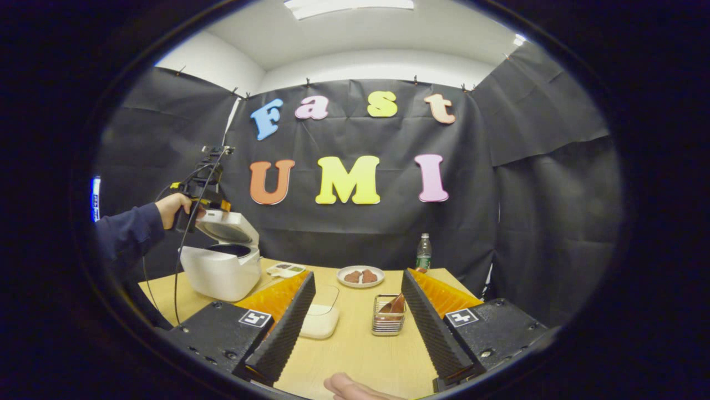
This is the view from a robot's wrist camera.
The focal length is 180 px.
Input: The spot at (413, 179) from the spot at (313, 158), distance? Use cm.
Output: approx. 60.8 centimetres
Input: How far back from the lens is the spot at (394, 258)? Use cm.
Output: approx. 93.0 centimetres
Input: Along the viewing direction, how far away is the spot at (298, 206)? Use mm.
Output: approx. 985 millimetres
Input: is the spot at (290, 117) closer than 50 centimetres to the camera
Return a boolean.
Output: false
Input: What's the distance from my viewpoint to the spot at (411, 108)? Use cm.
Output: approx. 100.6 centimetres
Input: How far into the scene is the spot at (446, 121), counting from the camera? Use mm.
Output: approx. 958 millimetres
